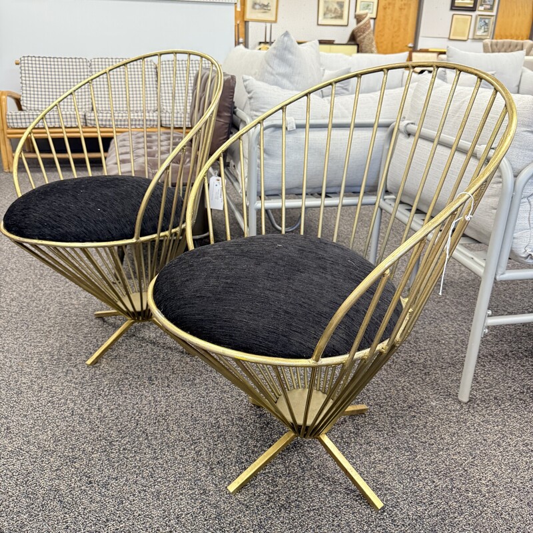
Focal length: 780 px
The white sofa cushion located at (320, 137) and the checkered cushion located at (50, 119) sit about 2.32m from each other.
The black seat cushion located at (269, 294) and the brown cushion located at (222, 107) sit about 1.30m from each other.
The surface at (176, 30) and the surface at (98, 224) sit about 3.27m from each other.
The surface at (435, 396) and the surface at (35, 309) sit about 1.33m from each other.
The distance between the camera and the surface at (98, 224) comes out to 2.15m.
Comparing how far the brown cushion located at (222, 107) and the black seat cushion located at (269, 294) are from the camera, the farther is the brown cushion.
